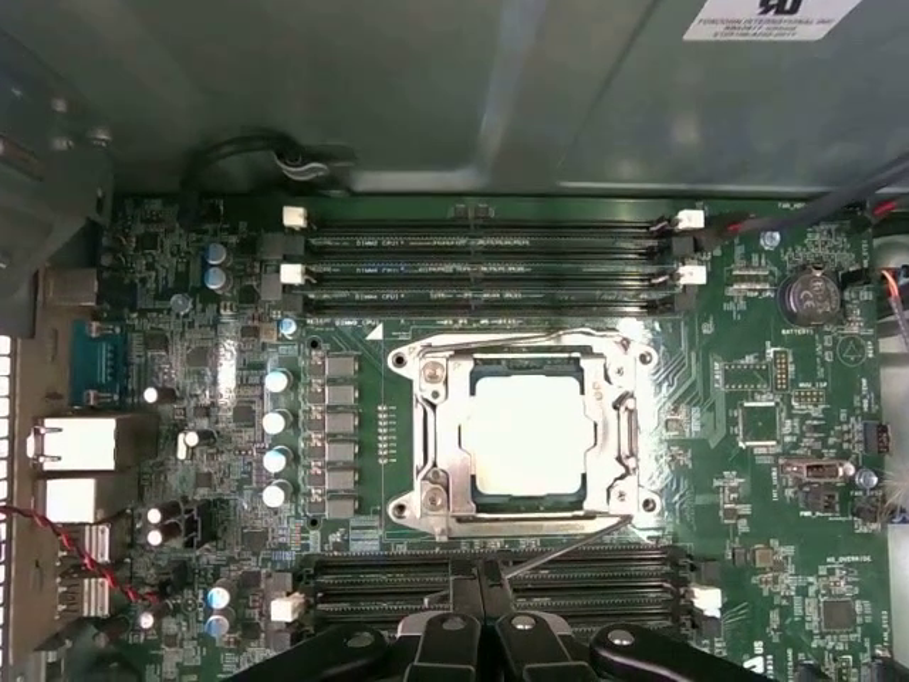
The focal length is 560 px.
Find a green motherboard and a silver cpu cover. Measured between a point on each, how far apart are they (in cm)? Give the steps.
Green motherboard: at (759, 444), depth: about 21.7 cm
Silver cpu cover: at (526, 418), depth: about 20.5 cm
Gap in the image plane: about 9.3 cm
Depth gap = 21.7 - 20.5 = 1.2 cm
Total distance = sqrt(gap in the image plane^2 + depth gap^2) = sqrt(9.3^2 + 1.2^2) = 9.4 cm
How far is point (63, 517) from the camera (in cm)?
17.7
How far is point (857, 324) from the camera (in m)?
0.222
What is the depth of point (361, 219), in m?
0.212
